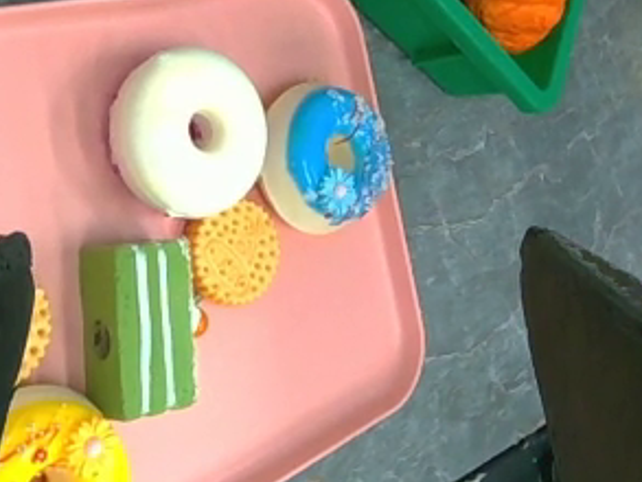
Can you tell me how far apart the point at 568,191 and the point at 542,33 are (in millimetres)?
164

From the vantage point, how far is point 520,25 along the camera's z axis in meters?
0.435

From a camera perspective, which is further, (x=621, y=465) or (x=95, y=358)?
(x=95, y=358)

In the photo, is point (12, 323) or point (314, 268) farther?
point (314, 268)

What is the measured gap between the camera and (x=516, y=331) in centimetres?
53.7

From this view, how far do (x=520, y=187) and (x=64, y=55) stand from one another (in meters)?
0.314

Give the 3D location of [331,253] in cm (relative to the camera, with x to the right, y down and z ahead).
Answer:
(0.5, 0.5, 42.7)

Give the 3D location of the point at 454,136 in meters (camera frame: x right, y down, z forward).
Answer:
(0.077, -0.061, 0.498)

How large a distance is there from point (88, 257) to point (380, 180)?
14.3cm

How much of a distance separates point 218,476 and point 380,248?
0.140m

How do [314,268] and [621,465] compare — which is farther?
[314,268]

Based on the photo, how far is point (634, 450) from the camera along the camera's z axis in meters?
0.105

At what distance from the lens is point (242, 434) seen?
1.278 ft

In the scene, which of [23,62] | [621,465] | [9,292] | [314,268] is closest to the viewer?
[621,465]

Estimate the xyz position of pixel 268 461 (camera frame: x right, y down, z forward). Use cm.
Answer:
(-2.4, 9.8, 39.8)

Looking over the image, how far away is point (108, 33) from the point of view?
1.115 feet

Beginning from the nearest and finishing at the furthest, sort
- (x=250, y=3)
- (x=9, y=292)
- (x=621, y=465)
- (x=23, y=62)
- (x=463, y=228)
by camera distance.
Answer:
(x=621, y=465) < (x=9, y=292) < (x=23, y=62) < (x=250, y=3) < (x=463, y=228)

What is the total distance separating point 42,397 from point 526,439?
0.334 metres

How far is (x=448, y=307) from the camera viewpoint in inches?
19.41

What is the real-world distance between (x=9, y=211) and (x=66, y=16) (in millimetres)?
79

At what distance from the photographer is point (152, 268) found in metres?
0.326

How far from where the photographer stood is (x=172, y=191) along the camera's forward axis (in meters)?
0.330

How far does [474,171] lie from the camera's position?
1.676ft
